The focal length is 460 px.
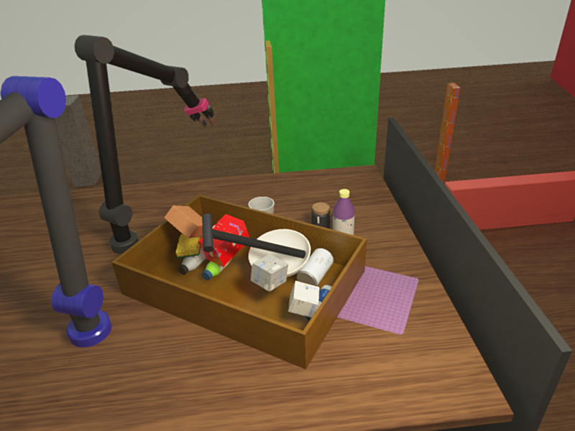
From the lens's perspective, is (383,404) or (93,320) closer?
(383,404)

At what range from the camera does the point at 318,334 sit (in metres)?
1.13

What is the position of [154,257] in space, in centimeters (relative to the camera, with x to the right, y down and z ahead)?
(-41.2, 13.0, 143.5)

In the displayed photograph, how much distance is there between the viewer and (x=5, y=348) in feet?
3.95

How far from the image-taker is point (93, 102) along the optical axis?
131.0 cm

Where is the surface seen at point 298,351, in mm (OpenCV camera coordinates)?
(26, 318, 1086)

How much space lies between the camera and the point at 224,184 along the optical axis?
1872 millimetres

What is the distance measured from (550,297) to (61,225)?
7.697 ft

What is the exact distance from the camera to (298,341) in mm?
1066

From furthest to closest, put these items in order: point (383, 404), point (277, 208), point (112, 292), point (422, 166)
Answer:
point (277, 208) > point (422, 166) > point (112, 292) > point (383, 404)

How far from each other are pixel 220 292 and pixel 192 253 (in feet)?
0.49

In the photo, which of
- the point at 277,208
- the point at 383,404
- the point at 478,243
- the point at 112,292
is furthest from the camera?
the point at 277,208

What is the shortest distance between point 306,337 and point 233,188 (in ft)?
3.00

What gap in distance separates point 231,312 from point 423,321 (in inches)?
19.80

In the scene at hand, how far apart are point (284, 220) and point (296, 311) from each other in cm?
34.6

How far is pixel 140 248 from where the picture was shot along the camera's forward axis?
1.37 m

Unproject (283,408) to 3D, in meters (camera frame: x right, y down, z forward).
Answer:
(-0.009, 0.426, 1.026)

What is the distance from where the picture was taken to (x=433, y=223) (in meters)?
1.48

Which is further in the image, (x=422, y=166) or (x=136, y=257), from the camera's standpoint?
(x=422, y=166)

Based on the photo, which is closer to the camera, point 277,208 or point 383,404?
point 383,404

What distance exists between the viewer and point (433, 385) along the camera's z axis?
105.9cm

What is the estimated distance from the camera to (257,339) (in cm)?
114.1

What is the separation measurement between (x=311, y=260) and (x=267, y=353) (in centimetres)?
30.9
